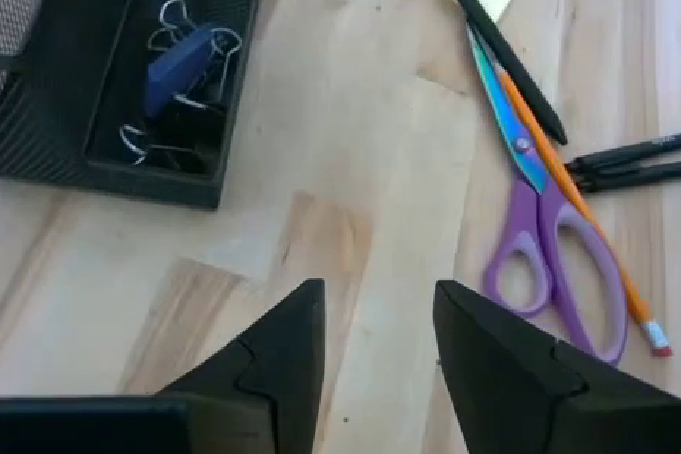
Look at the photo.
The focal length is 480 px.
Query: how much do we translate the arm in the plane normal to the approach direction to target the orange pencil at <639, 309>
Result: 15.0 centimetres to the right, 7.8 centimetres down
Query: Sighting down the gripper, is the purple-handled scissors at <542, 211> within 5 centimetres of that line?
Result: nope
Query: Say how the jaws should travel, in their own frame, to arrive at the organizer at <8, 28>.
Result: 17.9 centimetres to the left, 6.4 centimetres up, 15.9 centimetres forward
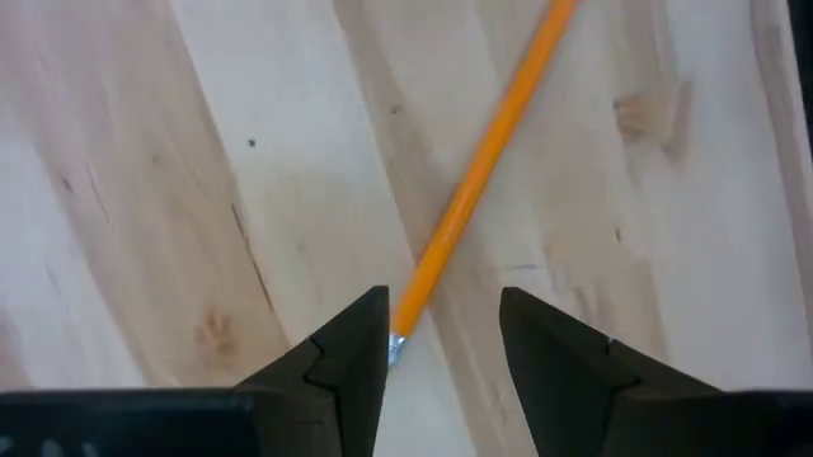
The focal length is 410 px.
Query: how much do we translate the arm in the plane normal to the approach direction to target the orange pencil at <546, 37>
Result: 3.8 centimetres to the right, 7.1 centimetres up
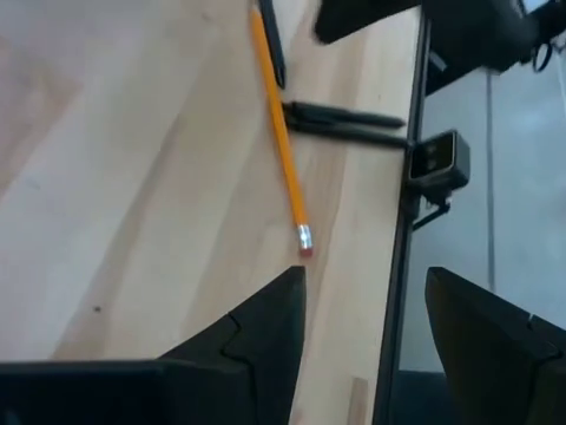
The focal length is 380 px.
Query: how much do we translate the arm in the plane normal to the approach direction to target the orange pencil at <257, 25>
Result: 6.6 centimetres to the left, 9.2 centimetres up
